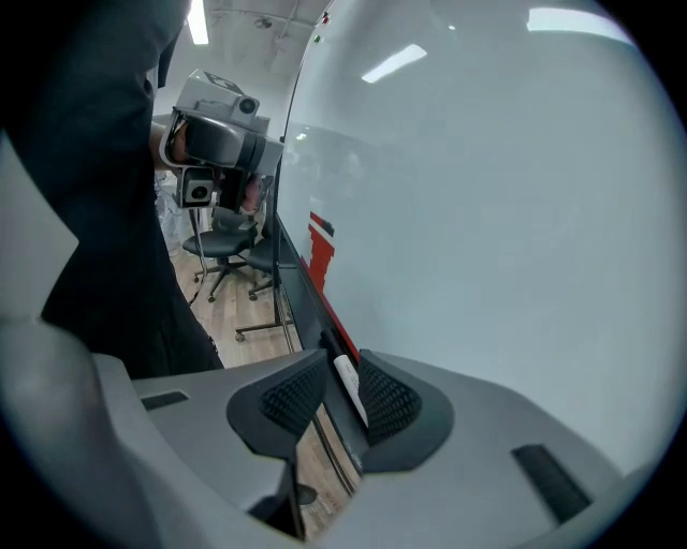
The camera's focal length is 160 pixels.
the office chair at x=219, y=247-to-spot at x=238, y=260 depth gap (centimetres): 44.2
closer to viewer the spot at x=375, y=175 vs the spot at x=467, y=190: spot at x=467, y=190
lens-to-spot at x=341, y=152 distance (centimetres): 17.1
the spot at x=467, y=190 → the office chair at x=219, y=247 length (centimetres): 140.4
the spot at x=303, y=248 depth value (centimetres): 32.7
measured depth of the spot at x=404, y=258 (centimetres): 11.4
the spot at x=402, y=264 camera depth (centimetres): 11.6
